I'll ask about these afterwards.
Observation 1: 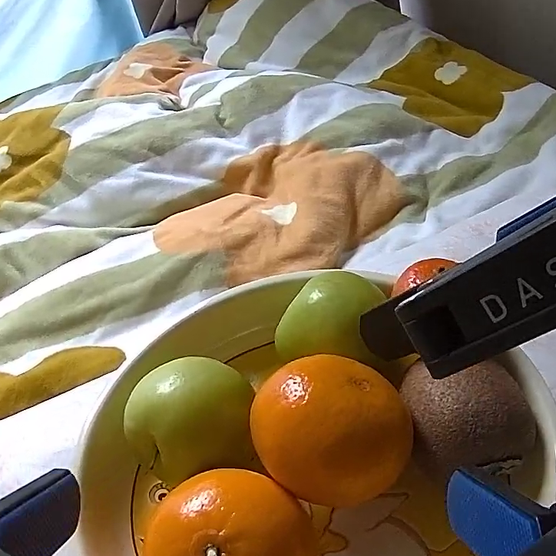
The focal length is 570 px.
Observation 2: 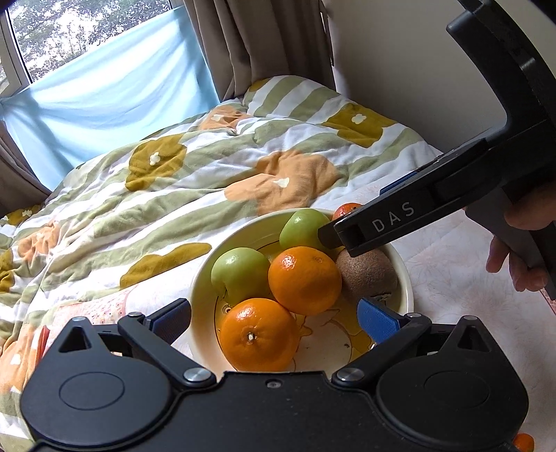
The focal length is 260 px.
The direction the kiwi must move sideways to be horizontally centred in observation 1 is left.
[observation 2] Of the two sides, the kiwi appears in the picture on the right.
